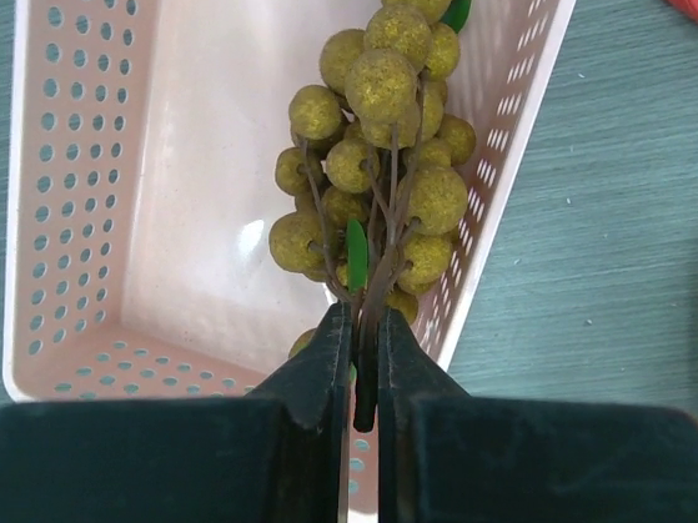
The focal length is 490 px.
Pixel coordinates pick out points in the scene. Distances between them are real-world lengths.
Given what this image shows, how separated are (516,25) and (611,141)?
0.076 metres

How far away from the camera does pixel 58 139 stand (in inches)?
9.10

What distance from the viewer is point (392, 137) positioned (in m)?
0.168

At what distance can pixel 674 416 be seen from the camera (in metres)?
0.033

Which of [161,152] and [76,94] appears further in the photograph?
[161,152]

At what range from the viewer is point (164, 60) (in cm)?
27.6

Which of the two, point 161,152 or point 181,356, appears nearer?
point 161,152

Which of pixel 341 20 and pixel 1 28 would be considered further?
pixel 1 28

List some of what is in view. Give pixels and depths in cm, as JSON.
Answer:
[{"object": "pink basket", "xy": [106, 184], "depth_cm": 27.3}]

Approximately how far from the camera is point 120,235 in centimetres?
30.0

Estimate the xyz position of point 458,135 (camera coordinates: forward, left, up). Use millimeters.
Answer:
(210, -48, 55)

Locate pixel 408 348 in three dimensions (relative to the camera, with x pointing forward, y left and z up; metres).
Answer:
(0.106, -0.013, -0.019)

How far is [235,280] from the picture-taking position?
1.006 feet

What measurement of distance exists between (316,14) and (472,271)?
162 millimetres

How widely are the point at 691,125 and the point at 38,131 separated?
12.14 inches

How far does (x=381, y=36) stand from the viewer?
0.176 metres

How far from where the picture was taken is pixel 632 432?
32 millimetres

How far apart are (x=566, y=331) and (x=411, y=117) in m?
0.170
